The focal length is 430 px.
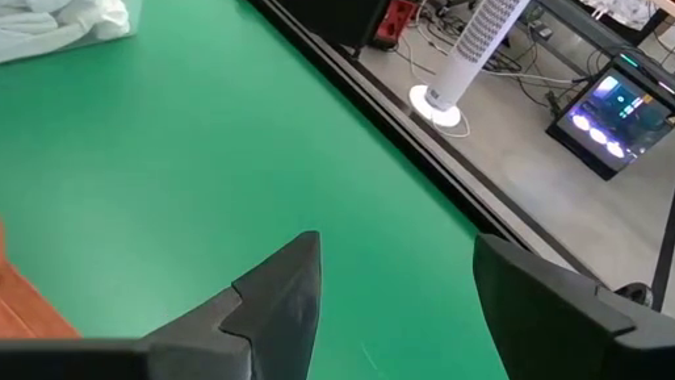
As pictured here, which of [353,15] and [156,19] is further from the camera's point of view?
[353,15]

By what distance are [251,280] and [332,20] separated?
215.0 centimetres

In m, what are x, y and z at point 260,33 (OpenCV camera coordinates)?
(-0.096, -0.197, 0.536)

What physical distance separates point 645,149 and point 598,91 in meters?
0.400

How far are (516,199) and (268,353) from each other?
6.733 ft

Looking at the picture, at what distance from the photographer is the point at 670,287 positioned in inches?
75.49

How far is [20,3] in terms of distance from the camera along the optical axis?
1.086 feet

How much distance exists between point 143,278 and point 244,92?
226mm

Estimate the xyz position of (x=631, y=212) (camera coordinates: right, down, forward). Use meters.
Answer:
(1.603, 0.123, 2.214)

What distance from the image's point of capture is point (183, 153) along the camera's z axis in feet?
1.242

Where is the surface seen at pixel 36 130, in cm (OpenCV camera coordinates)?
(-23.5, -4.7, 34.4)

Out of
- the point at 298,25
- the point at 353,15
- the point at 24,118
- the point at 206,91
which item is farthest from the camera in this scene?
the point at 353,15

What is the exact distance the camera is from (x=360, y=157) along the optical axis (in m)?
0.457

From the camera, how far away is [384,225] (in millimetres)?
410

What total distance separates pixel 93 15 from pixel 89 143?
12.1 centimetres

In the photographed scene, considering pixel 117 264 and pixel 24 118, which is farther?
pixel 24 118

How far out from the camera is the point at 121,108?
0.386 metres

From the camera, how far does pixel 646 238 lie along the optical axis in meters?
2.113

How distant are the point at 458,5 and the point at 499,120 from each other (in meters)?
1.204

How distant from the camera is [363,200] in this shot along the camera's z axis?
1.376ft

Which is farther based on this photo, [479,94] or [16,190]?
[479,94]

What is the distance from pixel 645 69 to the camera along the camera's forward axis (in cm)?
220.5

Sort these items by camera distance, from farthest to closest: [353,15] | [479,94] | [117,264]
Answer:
[479,94], [353,15], [117,264]
